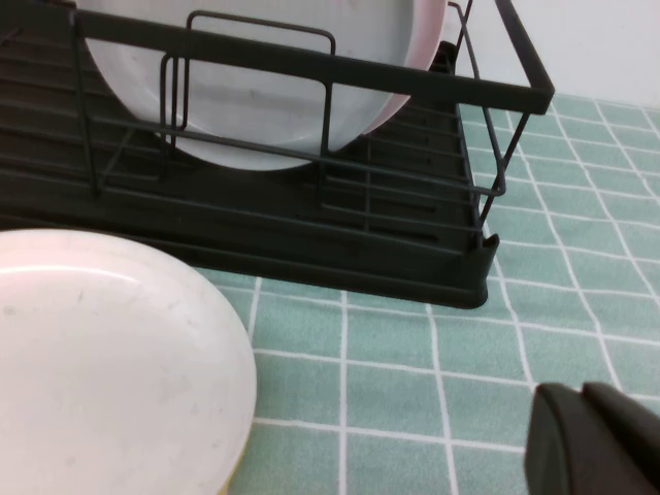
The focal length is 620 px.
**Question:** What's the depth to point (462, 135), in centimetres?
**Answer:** 45.4 cm

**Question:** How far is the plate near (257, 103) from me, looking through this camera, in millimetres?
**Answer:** 385 mm

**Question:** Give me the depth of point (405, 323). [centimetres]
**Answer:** 32.9 cm

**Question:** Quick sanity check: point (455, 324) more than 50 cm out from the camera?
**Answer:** nope

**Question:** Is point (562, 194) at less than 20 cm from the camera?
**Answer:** nope

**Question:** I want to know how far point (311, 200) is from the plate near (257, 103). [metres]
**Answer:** 0.070 m

